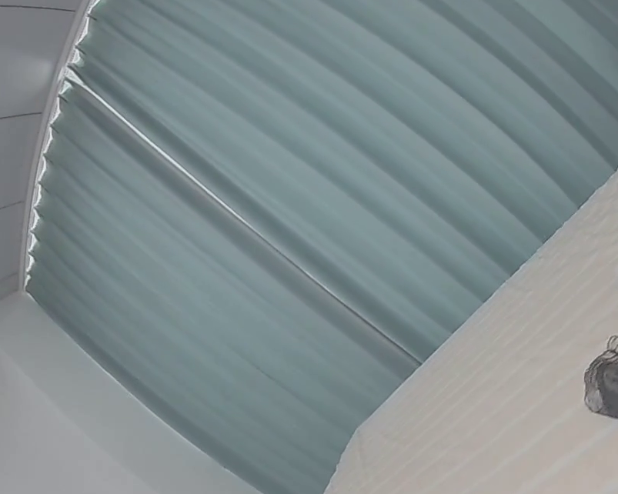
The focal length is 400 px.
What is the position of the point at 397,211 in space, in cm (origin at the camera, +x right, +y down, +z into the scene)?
(35.7, -15.5, 167.2)

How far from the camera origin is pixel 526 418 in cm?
47.4

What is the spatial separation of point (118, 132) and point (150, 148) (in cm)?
25.1

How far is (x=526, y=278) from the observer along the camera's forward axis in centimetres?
102.5

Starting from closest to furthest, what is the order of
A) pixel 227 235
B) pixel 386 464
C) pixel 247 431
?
pixel 386 464 < pixel 227 235 < pixel 247 431

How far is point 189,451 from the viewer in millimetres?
2615

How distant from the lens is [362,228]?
5.772 ft

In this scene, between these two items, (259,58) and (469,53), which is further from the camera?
(259,58)

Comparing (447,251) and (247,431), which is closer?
(447,251)

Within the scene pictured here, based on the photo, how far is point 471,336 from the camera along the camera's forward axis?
3.609 feet

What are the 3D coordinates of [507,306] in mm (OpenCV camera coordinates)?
(530, 145, 984)

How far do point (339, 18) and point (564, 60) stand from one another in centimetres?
87.7

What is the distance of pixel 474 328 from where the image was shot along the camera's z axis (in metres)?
1.12

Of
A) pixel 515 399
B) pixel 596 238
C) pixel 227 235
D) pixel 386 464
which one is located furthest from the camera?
pixel 227 235

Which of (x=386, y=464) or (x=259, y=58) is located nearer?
(x=386, y=464)

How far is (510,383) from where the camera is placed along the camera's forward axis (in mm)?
613

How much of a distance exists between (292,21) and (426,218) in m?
1.00

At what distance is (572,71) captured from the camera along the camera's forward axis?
1271 mm

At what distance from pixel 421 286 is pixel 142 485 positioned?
216.0 cm

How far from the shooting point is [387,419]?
1.26 m

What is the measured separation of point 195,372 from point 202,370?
5.7 cm

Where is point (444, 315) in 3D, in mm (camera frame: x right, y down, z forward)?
(590, 289, 1688)

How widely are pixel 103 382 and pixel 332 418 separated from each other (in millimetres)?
1752
